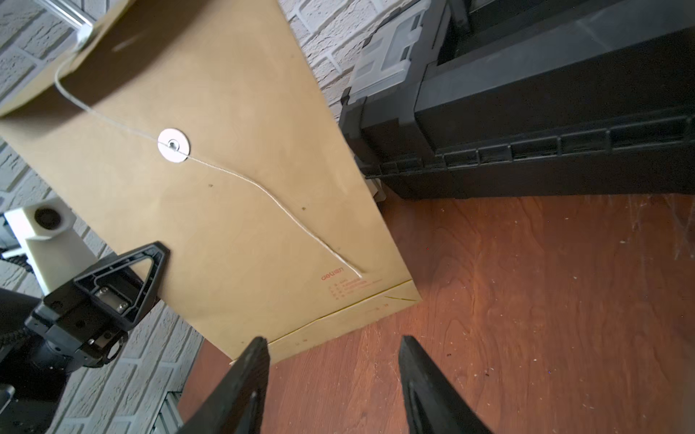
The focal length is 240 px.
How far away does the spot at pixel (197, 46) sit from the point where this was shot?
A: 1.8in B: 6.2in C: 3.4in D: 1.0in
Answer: B
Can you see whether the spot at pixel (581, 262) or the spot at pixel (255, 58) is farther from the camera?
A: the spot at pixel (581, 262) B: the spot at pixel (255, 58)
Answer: A
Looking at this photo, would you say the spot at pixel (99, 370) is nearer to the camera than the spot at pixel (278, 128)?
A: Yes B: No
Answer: B
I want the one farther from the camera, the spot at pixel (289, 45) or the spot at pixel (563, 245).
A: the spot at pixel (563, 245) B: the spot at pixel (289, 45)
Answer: A
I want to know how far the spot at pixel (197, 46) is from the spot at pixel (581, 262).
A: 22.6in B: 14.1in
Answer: B
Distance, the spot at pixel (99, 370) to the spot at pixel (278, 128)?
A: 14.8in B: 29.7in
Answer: B
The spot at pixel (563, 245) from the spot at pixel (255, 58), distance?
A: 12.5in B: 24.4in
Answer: A
